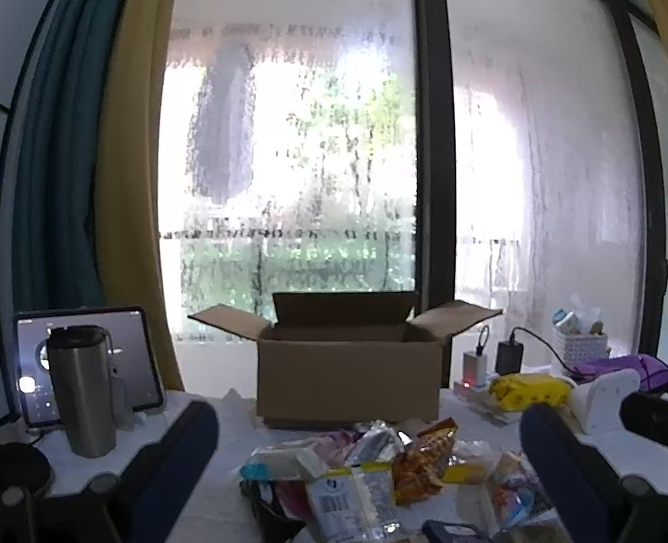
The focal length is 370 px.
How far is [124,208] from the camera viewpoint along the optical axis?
0.539 metres

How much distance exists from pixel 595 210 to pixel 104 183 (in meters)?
1.142

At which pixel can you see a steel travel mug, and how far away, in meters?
(81, 390), 0.354 meters

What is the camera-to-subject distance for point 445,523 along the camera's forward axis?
25.6 cm

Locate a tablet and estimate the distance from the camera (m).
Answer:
(127, 347), 0.522 m

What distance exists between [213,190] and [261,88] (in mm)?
243

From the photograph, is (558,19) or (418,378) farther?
(558,19)

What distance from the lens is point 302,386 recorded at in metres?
0.489

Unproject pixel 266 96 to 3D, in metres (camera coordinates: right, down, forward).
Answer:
(-0.150, -0.374, 0.726)

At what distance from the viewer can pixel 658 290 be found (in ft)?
2.806

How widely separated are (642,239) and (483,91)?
0.705 metres

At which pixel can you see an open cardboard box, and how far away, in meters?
(348, 366), 0.495 meters

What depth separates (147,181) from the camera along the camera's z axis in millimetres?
537

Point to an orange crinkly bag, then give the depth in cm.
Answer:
[424, 457], 32.7 cm

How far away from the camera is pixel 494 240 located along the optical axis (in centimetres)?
78.4

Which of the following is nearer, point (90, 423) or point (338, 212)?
point (90, 423)

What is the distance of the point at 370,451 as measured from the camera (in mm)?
351

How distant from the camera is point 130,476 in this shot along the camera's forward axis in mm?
68

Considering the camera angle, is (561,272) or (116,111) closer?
(116,111)

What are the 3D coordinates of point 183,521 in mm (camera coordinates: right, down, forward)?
(-153, 236, 279)

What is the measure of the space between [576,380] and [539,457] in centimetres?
60.3
